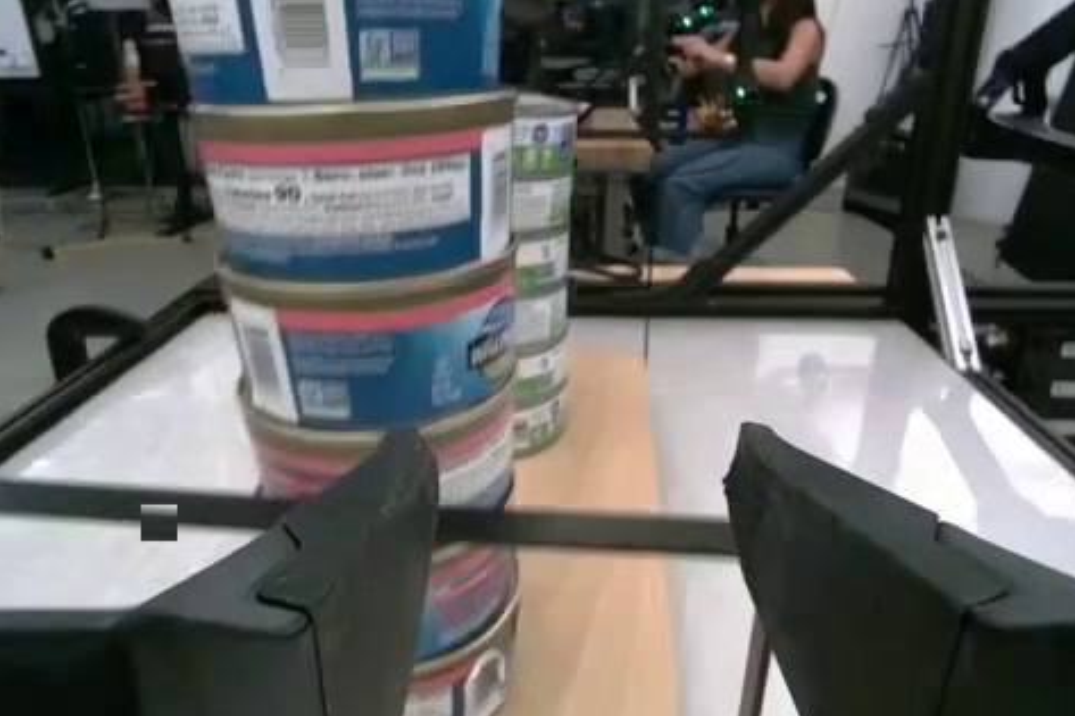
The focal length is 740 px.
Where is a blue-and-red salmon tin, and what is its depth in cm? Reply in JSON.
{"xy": [326, 14], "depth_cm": 15.8}
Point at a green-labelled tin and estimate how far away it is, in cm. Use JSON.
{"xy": [542, 253], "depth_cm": 39.4}
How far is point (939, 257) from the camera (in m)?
0.696
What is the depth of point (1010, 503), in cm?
46.3
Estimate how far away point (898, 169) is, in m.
0.757
